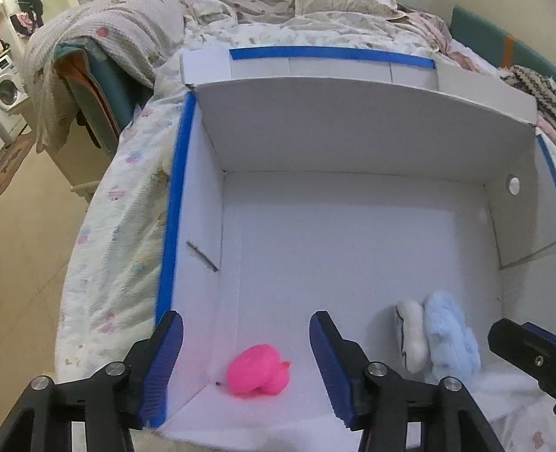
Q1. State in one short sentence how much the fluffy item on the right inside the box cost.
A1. The photo doesn't show what the fluffy item cost.

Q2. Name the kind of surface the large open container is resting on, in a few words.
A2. a bed with a floral cover

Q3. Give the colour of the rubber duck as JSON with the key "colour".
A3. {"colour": "pink"}

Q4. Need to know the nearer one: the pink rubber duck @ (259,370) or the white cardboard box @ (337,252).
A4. The pink rubber duck.

